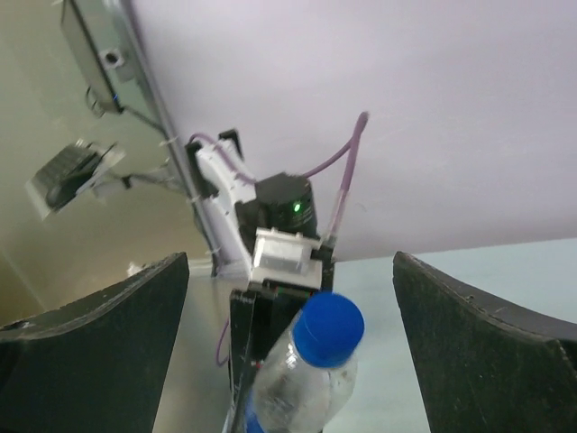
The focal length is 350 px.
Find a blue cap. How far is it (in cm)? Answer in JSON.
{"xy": [329, 327], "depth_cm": 16.5}
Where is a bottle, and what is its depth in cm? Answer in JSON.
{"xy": [305, 378], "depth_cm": 18.8}
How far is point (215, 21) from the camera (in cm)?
72.4
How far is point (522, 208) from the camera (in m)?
0.82
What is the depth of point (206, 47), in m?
0.75
